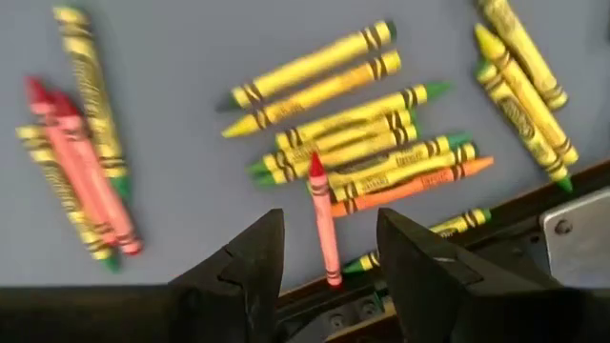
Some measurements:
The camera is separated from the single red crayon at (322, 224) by 17.2 centimetres.
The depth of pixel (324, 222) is 17.1 centimetres.
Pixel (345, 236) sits 18.9 centimetres from the camera.
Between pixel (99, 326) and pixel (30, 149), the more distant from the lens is pixel (30, 149).
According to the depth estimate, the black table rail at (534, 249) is 15.9 centimetres from the camera.
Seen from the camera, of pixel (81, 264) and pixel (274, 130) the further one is pixel (81, 264).
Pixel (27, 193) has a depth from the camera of 17.2 centimetres.
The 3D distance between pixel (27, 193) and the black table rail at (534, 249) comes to 27.7 centimetres.
